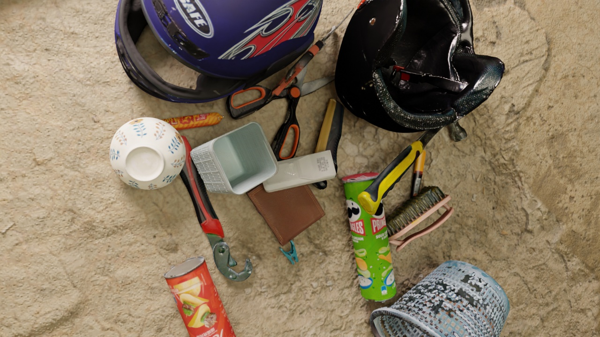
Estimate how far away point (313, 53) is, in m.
0.703
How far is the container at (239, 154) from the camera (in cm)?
68.1
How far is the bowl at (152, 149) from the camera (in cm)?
65.1
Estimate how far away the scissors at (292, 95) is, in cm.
76.3
